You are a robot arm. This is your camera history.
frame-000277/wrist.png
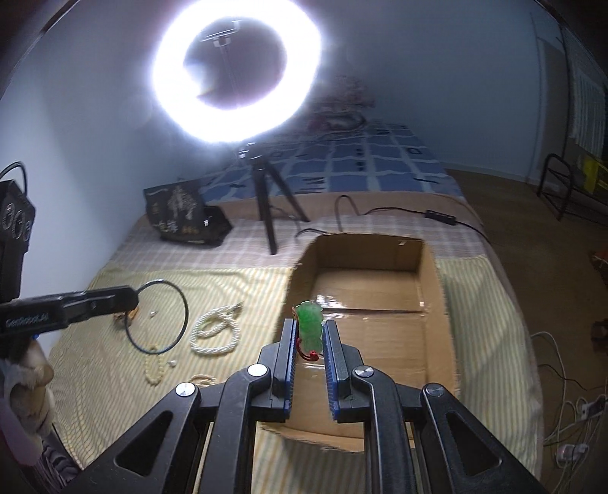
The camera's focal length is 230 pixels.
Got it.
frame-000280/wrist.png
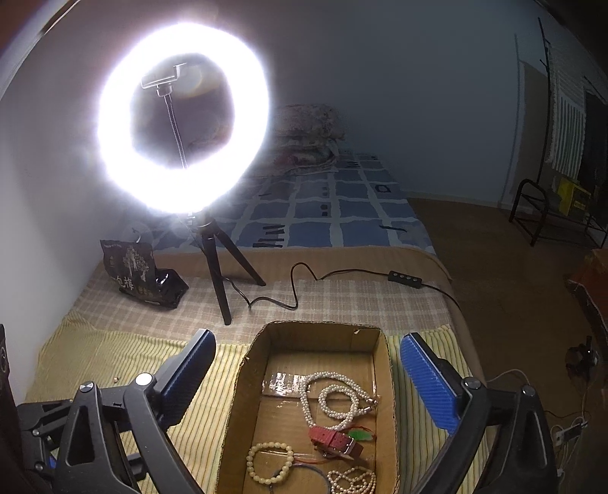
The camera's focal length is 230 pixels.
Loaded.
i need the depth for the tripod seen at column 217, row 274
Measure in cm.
37.4
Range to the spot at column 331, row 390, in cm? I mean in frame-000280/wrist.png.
27.3
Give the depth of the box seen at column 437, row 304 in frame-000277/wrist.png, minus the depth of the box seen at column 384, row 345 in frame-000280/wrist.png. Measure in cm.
-3.7
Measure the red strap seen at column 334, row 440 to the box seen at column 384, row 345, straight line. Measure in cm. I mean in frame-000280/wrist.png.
13.5
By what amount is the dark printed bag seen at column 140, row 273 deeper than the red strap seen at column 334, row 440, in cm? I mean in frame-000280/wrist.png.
20.4
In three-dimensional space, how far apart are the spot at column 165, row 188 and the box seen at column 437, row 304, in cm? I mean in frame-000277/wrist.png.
55.5
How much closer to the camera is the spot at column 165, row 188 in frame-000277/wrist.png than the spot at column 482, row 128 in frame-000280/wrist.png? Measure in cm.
65.3
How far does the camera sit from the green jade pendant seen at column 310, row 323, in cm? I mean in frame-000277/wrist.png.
12.5
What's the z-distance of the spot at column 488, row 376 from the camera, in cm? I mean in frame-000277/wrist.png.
19.3
